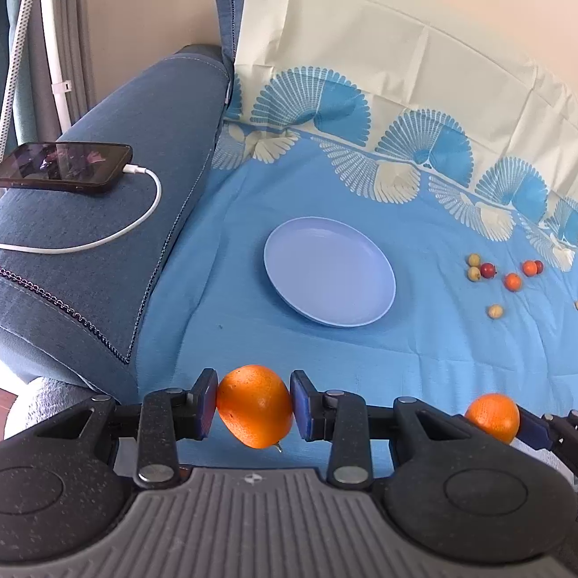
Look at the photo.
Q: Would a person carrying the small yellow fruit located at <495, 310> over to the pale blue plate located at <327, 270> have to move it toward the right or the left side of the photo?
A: left
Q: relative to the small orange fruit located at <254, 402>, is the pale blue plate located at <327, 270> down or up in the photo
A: up
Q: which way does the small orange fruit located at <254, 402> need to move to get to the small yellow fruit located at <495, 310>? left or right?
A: right
